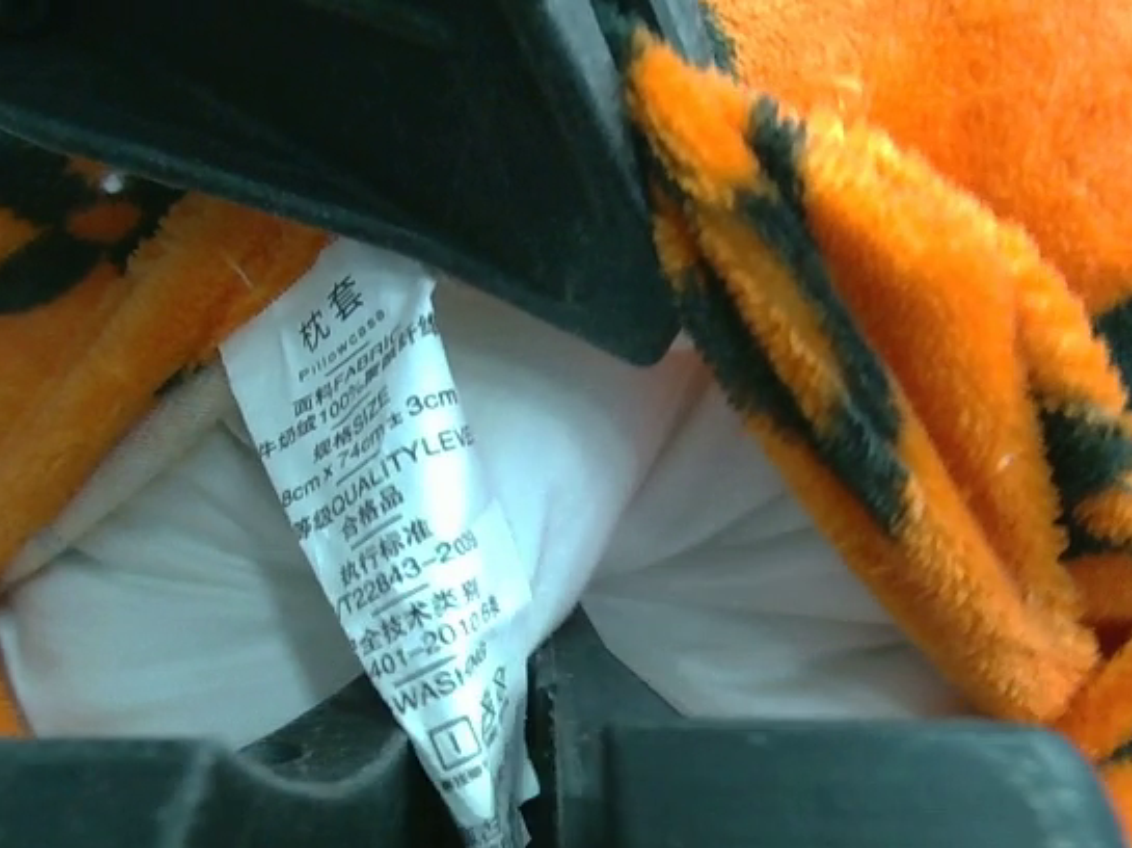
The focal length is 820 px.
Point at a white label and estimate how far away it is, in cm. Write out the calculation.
Position in the image: (343, 385)
Edge pixels: (338, 608), (516, 553)
Span in pixels = √((516 − 338)² + (608 − 553)²) = 186 px
Physical span ≈ 2.1 cm
Depth = focal length × physical span / span in pixels = 820 × 2.1 / 186 = 9.3 cm
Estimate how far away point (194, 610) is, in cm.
11.7
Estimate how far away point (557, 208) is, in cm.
7.7
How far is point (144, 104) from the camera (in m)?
0.081
